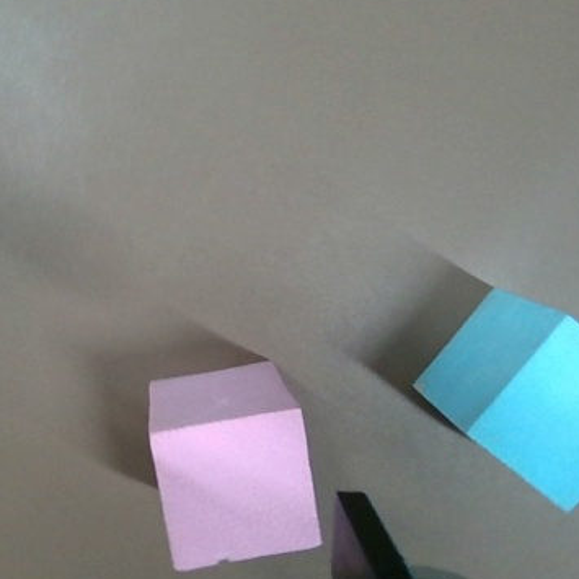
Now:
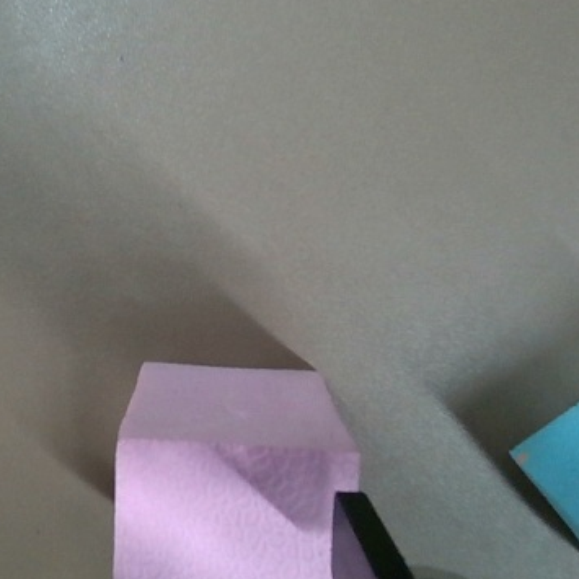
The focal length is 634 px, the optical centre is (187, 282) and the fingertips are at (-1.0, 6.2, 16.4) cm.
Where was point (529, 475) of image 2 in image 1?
[426, 397]
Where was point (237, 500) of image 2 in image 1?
[233, 456]
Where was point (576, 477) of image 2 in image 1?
[450, 390]
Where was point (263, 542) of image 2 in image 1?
[255, 478]
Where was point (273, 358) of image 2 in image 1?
[237, 357]
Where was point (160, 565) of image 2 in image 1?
[194, 508]
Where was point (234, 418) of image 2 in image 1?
[219, 405]
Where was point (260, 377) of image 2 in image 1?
[231, 373]
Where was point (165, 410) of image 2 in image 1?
[173, 409]
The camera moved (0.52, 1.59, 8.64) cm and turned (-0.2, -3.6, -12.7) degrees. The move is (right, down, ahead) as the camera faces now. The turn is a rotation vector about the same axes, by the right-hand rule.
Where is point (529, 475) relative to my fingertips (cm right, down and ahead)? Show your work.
Same point in image 1: (426, 397)
Lens distortion: small
Corrected for the turn = (426, 397) rotated by (0.2, 3.6, 12.7) degrees = (440, 453)
Shift in x = 440 - 529 = -89 px
Pixels from centre = 440 - 187 = 253 px
Depth = (focal length * move right - pixels from centre * move ahead) / shift = (634 * 0.52 - 253 * 8.64) / (-89) = (329.68 - 2185.92) / (-89) = -1856.24 / (-89) = 20.9 cm
Right of the camera = (x - centre x) * depth / focal length = (529 - 187) * 20.9 / 634 = 11.3 cm
Down from the camera = (y - centre y) * depth / focal length = (475 - 282) * 20.9 / 634 = 6.4 cm
Offset = (right, down, depth) - fingertips = (11.3, 6.4, 20.9) - (-1.0, 6.2, 16.4) = (12.3, 0.2, 4.5) cm
Between the fingers? no
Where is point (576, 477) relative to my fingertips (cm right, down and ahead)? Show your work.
Same point in image 1: (450, 390)
Lens distortion: small
Corrected for the turn = (450, 390) rotated by (0.2, 3.6, 12.7) degrees = (466, 452)
Shift in x = 466 - 576 = -110 px
Pixels from centre = 466 - 187 = 279 px
Depth = (focal length * move right - pixels from centre * move ahead) / shift = (634 * 0.52 - 279 * 8.64) / (-110) = (329.68 - 2410.56) / (-110) = -2080.88 / (-110) = 18.9 cm
Right of the camera = (x - centre x) * depth / focal length = (576 - 187) * 18.9 / 634 = 11.6 cm
Down from the camera = (y - centre y) * depth / focal length = (477 - 282) * 18.9 / 634 = 5.8 cm
Offset = (right, down, depth) - fingertips = (11.6, 5.8, 18.9) - (-1.0, 6.2, 16.4) = (12.6, -0.4, 2.5) cm
Between the fingers? no
